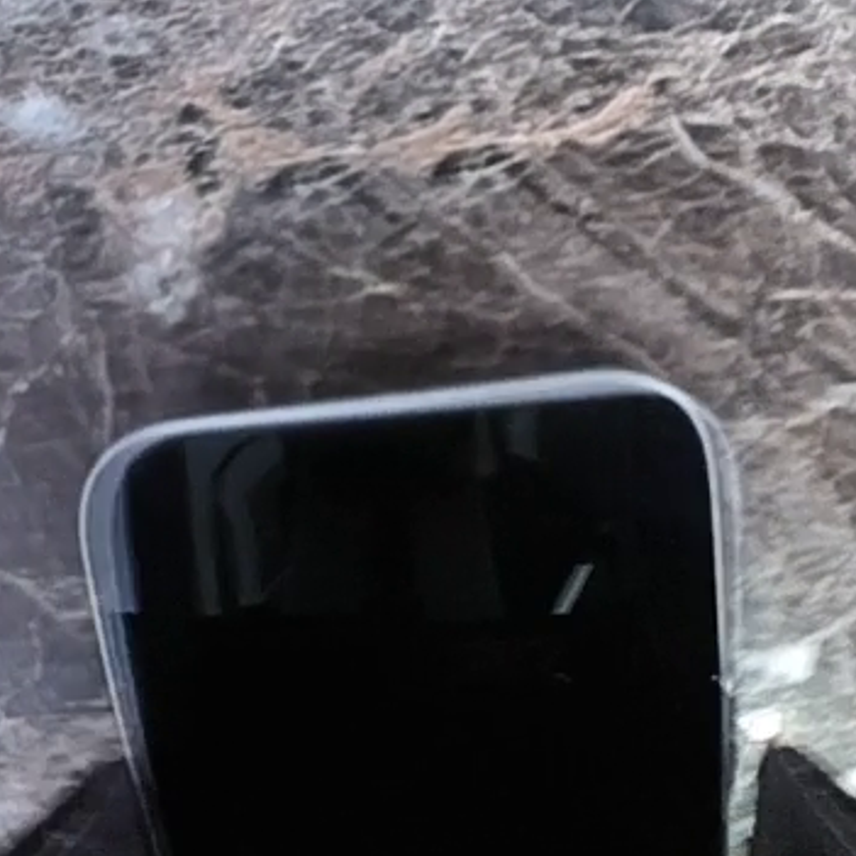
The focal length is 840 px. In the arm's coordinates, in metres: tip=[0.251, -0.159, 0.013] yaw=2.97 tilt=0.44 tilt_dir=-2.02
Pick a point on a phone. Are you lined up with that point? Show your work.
Phone: at (415, 627)
Where the gripper would land: (451, 792)
Offset right in the image ≈ -0.004 m
Offset up in the image ≈ 0.024 m
Image right, in the arm's axes = (cos(yaw), sin(yaw)) = (cos(2.97), sin(2.97)) = (-0.985, 0.171)
Image up, in the arm's axes = (-sin(yaw), cos(yaw)) = (-0.171, -0.985)
Move = offset right × image right + offset up × image up = -0.004 × (-0.985, 0.171) + 0.024 × (-0.171, -0.985) = (0.000, -0.024) m
Target = tip + move = (0.251, -0.159) + (0.000, -0.024) = (0.251, -0.183) m
Distance to move = √(0.000² + (-0.024)²) = 0.024 m
Lined up (within 0.02 m)? 0.024 ≥ 0.02, so no
